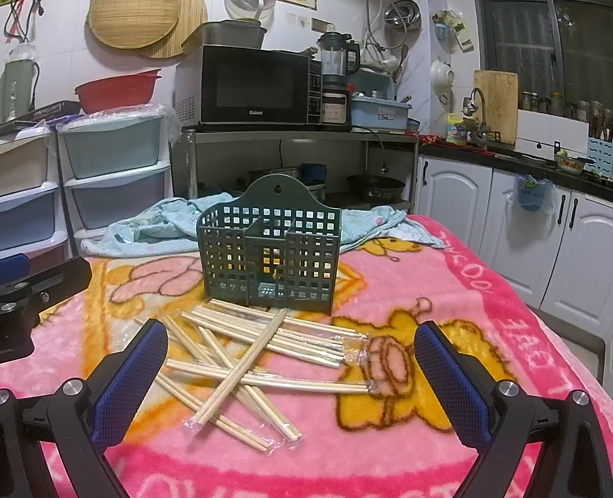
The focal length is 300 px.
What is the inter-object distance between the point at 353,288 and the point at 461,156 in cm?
121.1

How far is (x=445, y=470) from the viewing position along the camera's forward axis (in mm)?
171

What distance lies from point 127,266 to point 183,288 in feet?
0.492

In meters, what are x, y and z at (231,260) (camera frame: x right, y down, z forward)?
(-0.093, 0.014, 0.368)

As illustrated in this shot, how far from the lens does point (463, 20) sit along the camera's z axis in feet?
4.600

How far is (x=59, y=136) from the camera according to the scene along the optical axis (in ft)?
1.922

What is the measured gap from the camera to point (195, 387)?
0.253 m

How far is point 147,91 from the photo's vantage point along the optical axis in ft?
2.430

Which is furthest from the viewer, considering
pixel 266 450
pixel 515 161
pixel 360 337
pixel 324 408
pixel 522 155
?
pixel 522 155

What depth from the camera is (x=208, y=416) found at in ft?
0.661

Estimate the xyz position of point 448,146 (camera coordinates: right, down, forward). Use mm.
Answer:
(718, -506, 1334)

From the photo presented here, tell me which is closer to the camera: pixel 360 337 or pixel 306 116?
pixel 360 337

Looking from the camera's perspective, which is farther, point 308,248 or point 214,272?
point 214,272

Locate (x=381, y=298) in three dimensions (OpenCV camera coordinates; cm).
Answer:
(10.7, 7.0, 41.3)

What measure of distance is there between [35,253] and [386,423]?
956 millimetres

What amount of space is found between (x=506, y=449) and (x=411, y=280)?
0.436 meters

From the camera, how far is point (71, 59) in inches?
27.34

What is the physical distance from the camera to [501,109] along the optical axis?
1435 mm

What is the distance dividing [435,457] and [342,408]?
97mm

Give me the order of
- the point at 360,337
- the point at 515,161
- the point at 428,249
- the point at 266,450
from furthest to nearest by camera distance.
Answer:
the point at 515,161, the point at 428,249, the point at 360,337, the point at 266,450

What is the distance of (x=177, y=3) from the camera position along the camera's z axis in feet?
2.704

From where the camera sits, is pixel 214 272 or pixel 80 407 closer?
pixel 80 407

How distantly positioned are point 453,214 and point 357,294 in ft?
4.014
